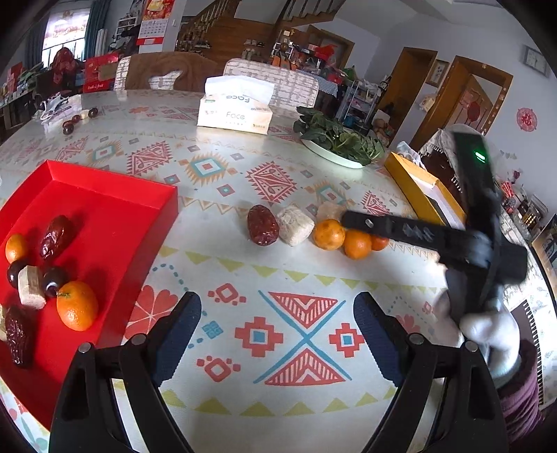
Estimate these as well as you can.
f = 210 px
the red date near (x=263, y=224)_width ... 2.8 centimeters
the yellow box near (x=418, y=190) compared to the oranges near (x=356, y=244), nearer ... the oranges
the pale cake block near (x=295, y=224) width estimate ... 3.8 centimeters
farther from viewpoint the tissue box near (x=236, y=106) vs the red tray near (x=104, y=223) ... the tissue box
